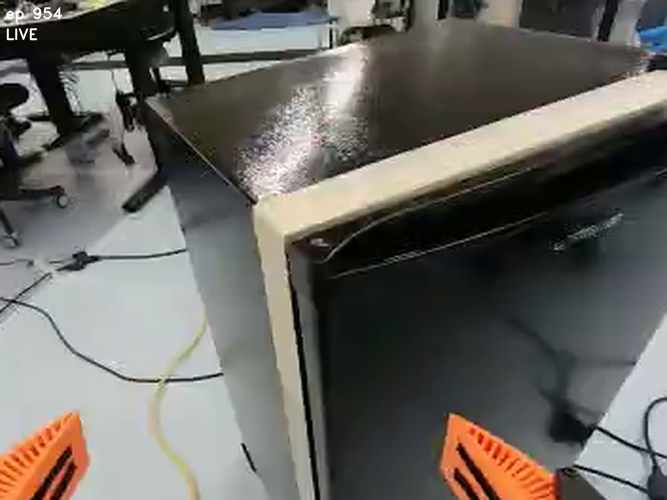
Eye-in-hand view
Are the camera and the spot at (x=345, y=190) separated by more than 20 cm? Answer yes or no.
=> Yes
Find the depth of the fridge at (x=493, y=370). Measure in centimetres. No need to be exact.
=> Approximately 44 cm
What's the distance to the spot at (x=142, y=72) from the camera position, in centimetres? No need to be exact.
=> Approximately 207 cm
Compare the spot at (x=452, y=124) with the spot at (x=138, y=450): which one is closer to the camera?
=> The spot at (x=452, y=124)
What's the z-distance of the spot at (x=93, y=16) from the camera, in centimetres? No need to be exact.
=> Approximately 144 cm
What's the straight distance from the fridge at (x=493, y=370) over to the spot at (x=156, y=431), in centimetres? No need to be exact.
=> Approximately 90 cm
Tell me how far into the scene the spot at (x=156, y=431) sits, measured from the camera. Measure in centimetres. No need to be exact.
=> Approximately 103 cm
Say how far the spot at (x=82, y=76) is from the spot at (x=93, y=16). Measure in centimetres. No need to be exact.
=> Approximately 344 cm
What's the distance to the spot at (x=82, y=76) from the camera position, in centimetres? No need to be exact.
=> Approximately 433 cm
